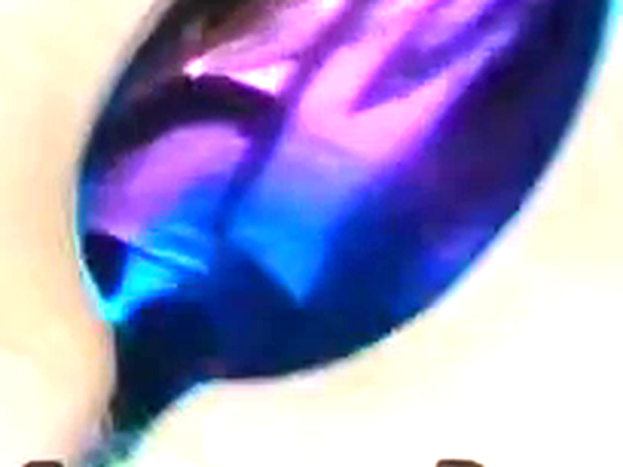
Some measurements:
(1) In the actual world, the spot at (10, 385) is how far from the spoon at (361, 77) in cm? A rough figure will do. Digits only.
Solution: 5
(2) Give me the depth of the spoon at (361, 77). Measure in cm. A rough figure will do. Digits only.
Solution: 10
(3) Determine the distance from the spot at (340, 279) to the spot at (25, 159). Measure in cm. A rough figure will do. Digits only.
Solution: 4
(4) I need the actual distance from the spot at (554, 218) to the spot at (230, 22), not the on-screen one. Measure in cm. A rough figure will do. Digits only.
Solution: 4
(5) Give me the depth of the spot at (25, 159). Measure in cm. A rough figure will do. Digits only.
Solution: 10
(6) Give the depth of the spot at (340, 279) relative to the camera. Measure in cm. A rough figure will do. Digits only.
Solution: 10
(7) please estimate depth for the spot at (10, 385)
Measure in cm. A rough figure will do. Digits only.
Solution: 11
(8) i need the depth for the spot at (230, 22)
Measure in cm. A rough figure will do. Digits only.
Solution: 10
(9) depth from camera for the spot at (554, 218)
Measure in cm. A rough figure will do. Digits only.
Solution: 11
